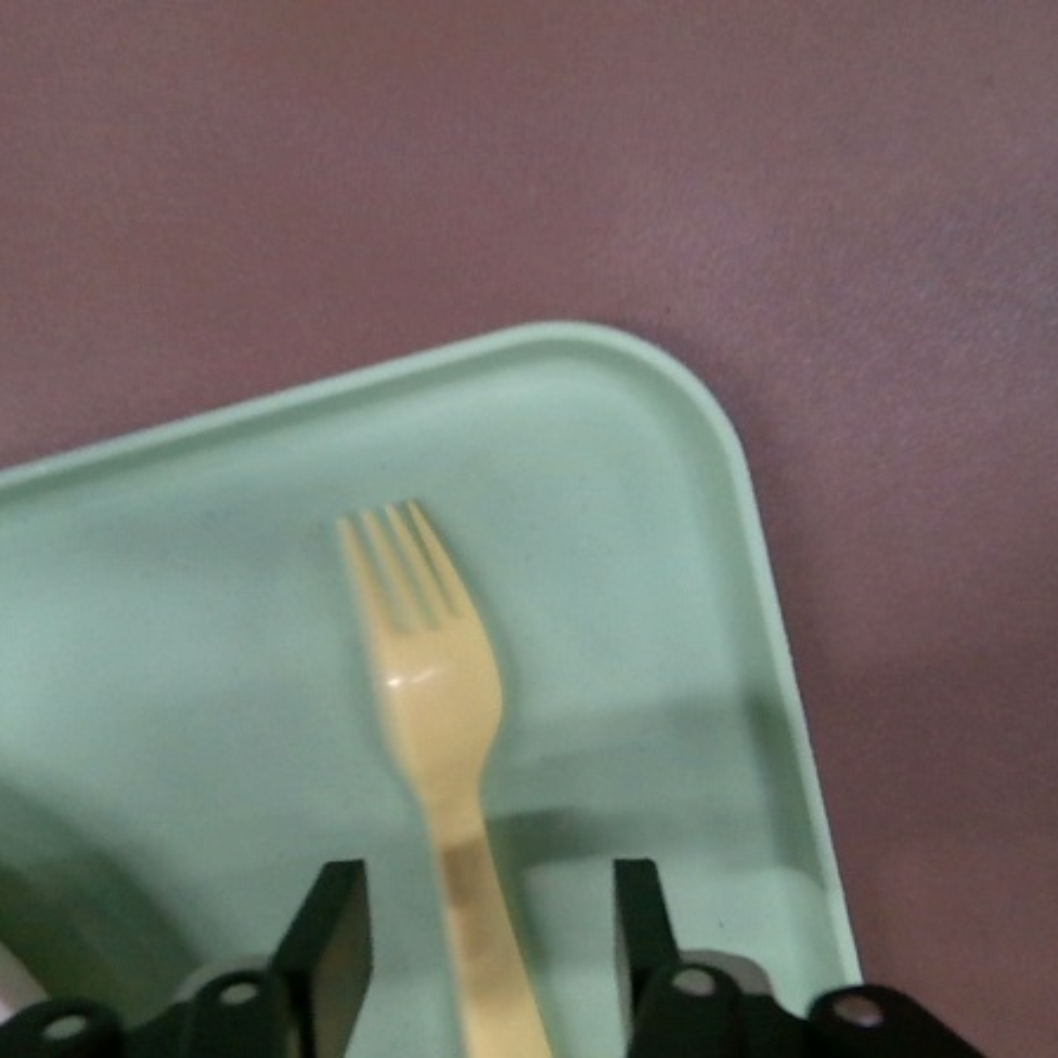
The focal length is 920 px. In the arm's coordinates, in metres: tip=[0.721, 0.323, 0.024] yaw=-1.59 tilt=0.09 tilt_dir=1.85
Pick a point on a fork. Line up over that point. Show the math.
Fork: pixel (436, 782)
Going straight down, the gripper lands at: (500, 867)
Gap right in the picture ≈ -0.011 m
Gap up in the picture ≈ 0.020 m
Picture right, in the arm's axes = (cos(yaw), sin(yaw)) = (cos(-1.59), sin(-1.59)) = (-0.019, -1.000)
Picture up, in the arm's axes = (-sin(yaw), cos(yaw)) = (1.000, -0.019)
Move = gap right · picture right + gap up · picture up = -0.011 · (-0.019, -1.000) + 0.020 · (1.000, -0.019) = (0.020, 0.011) m
Goal = tip + move = (0.721, 0.323) + (0.020, 0.011) = (0.741, 0.334) m
Length of the move = √(0.020² + 0.011²) = 0.023 m
Lined up before moving (within 0.02 m)? 0.023 ≥ 0.02, so no
